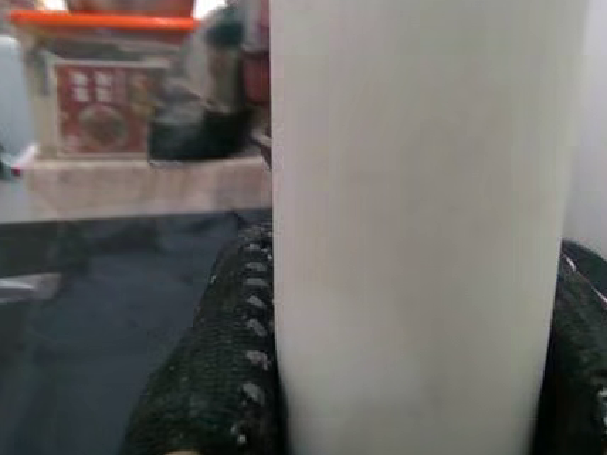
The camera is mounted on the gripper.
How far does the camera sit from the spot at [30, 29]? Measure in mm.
about 987 mm
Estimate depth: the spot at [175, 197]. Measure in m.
about 1.087 m
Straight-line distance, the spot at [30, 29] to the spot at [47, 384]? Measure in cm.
about 75.8 cm
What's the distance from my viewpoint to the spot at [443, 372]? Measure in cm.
about 5.6 cm
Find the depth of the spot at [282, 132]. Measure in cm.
about 6.1 cm
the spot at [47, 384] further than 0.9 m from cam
nope
